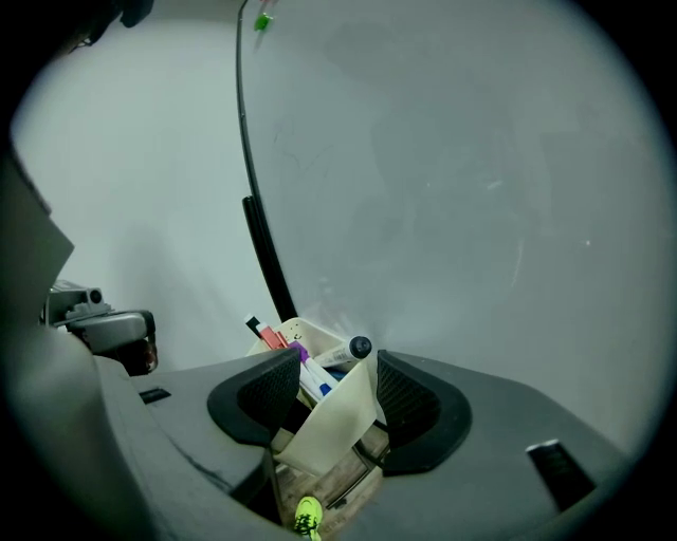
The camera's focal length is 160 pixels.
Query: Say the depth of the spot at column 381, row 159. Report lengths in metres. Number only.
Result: 0.064
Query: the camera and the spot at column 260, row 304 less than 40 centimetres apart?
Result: Nope.
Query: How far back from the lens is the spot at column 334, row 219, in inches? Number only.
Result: 3.9
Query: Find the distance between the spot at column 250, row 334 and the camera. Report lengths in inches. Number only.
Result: 22.0
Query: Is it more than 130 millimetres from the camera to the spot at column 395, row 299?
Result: Nope.
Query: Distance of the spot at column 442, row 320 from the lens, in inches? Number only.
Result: 2.7
